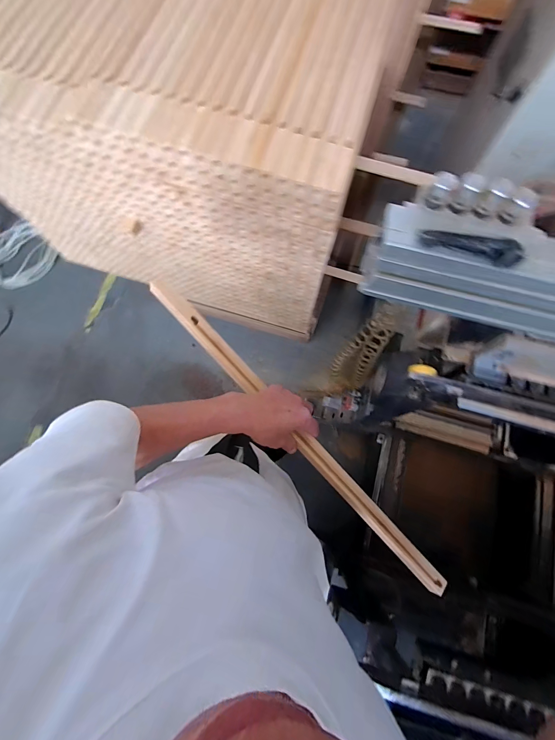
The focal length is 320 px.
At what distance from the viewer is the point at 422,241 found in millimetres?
317

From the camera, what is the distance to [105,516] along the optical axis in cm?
20.4

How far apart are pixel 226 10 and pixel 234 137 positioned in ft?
0.915

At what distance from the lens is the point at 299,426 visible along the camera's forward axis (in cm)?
43.5

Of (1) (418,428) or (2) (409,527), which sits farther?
(2) (409,527)

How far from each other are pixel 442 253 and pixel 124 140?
0.459 meters

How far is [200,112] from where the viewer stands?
453 mm

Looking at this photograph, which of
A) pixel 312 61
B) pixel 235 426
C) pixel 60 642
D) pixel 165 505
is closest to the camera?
pixel 60 642

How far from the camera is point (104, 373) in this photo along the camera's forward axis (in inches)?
63.14

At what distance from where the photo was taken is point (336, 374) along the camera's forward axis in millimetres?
1487

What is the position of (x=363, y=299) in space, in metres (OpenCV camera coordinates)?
(0.463, -0.378, 1.700)

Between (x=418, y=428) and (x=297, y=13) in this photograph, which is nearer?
(x=297, y=13)

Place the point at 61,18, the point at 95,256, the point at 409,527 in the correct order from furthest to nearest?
the point at 409,527
the point at 95,256
the point at 61,18

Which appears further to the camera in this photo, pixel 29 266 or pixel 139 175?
pixel 29 266

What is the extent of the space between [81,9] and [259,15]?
0.325 metres

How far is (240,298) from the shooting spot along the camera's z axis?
906 mm

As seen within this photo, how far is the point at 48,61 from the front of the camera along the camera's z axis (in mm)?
533

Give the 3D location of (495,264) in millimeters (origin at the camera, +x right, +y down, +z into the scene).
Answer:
(207, -100, 301)

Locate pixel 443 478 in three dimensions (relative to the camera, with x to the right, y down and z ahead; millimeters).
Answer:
(636, 417, 1217)

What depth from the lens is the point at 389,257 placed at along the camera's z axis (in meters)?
0.333

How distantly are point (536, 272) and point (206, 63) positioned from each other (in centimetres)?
54.8

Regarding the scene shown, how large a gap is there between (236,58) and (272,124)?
15.0cm

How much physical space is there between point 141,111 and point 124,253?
45.9 centimetres
